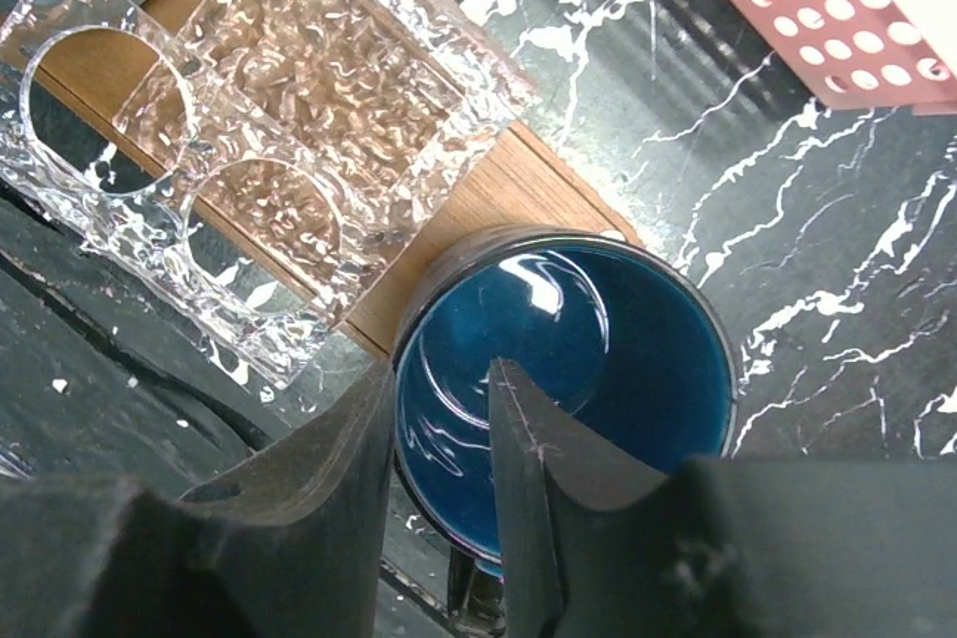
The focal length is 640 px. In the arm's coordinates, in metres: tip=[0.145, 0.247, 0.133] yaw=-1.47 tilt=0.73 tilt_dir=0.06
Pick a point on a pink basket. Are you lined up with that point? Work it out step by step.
Pink basket: pixel (916, 18)
Going straight down, the gripper lands at: (416, 303)
Gap right in the image ≈ 0.138 m
Gap up in the image ≈ 0.087 m
Image right, in the arm's axes = (cos(yaw), sin(yaw)) = (cos(-1.47), sin(-1.47)) = (0.101, -0.995)
Image up, in the arm's axes = (-sin(yaw), cos(yaw)) = (0.995, 0.101)
Move = gap right * image right + gap up * image up = 0.138 * (0.101, -0.995) + 0.087 * (0.995, 0.101) = (0.101, -0.129) m
Target = tip + move = (0.145, 0.247) + (0.101, -0.129) = (0.246, 0.118) m
Length of the move = sqrt(0.101^2 + (-0.129)^2) = 0.164 m
Lined up (within 0.02 m)? 0.164 >= 0.02, so no
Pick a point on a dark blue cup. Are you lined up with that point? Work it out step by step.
Dark blue cup: pixel (542, 297)
Going straight down, the gripper lands at: (416, 303)
Gap right in the image ≈ 0.045 m
Gap up in the image ≈ 0.001 m
Image right, in the arm's axes = (cos(yaw), sin(yaw)) = (cos(-1.47), sin(-1.47)) = (0.101, -0.995)
Image up, in the arm's axes = (-sin(yaw), cos(yaw)) = (0.995, 0.101)
Move = gap right * image right + gap up * image up = 0.045 * (0.101, -0.995) + 0.001 * (0.995, 0.101) = (0.006, -0.045) m
Target = tip + move = (0.145, 0.247) + (0.006, -0.045) = (0.151, 0.202) m
Length of the move = sqrt(0.006^2 + (-0.045)^2) = 0.045 m
Lined up (within 0.02 m)? 0.045 >= 0.02, so no
